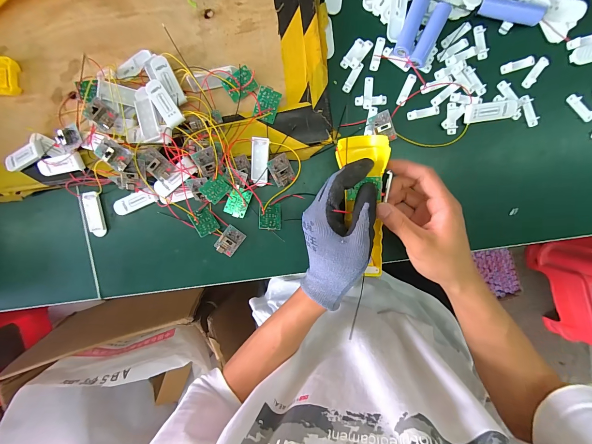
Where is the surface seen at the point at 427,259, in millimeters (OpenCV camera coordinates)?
(133, 38, 277)

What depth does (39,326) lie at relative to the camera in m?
1.026

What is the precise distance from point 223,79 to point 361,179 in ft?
0.619

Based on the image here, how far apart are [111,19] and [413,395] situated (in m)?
0.519

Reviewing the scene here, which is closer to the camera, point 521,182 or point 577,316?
point 521,182

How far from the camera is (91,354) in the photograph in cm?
69.0

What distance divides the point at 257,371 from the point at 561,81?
48.5 cm

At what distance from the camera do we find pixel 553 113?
0.318 meters

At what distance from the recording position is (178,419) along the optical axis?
28.0 cm

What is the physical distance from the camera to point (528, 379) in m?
0.291

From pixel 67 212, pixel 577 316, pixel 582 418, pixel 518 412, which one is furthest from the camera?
pixel 577 316

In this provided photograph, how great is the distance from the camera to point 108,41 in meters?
0.322

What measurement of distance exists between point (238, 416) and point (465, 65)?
0.444m

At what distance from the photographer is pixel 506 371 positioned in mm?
298

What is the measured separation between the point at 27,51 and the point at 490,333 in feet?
2.029

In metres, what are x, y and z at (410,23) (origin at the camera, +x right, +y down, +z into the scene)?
(0.128, -0.222, 0.306)

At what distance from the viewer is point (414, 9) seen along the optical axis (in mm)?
305

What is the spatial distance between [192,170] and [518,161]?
0.393 meters

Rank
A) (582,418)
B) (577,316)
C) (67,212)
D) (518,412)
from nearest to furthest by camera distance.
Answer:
1. (582,418)
2. (518,412)
3. (67,212)
4. (577,316)

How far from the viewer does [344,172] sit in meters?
0.270

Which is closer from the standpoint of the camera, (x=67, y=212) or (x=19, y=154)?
(x=19, y=154)

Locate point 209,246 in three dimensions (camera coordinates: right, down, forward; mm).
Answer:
(-112, 32, 355)
